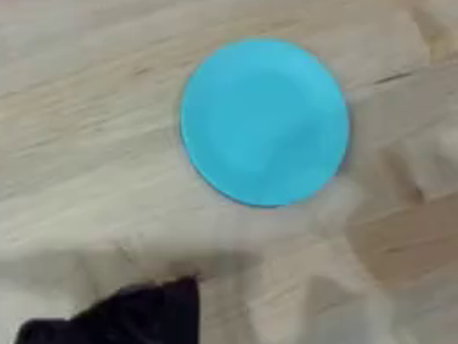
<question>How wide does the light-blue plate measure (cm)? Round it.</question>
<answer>That'd be about 11 cm.</answer>
